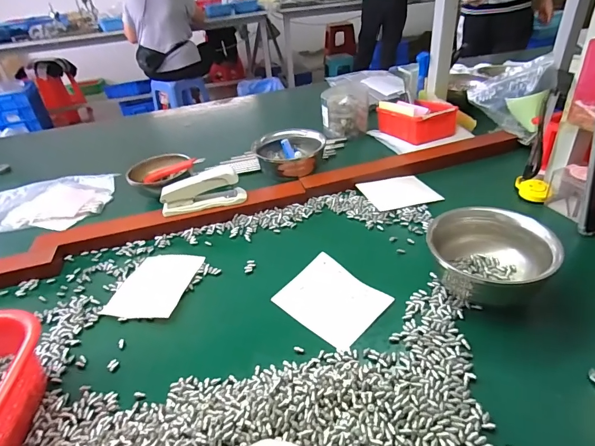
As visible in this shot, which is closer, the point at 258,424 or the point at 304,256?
the point at 258,424

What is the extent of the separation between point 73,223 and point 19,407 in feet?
1.262

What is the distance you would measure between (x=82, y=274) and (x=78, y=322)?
96mm

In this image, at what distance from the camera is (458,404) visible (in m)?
0.322

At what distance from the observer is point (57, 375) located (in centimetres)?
39.4

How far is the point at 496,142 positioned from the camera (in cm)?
68.7

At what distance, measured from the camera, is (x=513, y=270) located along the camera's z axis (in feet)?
1.398

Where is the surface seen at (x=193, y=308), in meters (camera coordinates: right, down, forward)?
(-0.122, 0.100, 0.454)

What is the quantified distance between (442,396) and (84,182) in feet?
2.361

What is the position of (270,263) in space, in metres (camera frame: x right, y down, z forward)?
(-0.036, 0.054, 0.509)

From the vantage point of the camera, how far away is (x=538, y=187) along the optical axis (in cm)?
54.9

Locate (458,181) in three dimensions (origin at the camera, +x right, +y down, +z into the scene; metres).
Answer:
(0.272, -0.071, 0.640)

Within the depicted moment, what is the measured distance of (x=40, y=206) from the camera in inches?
27.15

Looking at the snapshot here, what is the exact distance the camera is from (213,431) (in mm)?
312

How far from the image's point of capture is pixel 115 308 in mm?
464

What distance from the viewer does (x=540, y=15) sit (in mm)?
1843

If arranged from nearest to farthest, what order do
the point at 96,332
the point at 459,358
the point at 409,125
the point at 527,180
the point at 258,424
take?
the point at 258,424 < the point at 459,358 < the point at 96,332 < the point at 527,180 < the point at 409,125

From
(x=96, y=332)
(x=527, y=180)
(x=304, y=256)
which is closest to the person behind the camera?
(x=96, y=332)

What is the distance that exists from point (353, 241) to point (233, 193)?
0.203 metres

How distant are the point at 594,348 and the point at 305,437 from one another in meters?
0.280

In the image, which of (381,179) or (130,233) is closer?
(130,233)

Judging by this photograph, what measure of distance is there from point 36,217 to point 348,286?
0.551 metres

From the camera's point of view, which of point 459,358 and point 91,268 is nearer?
point 459,358
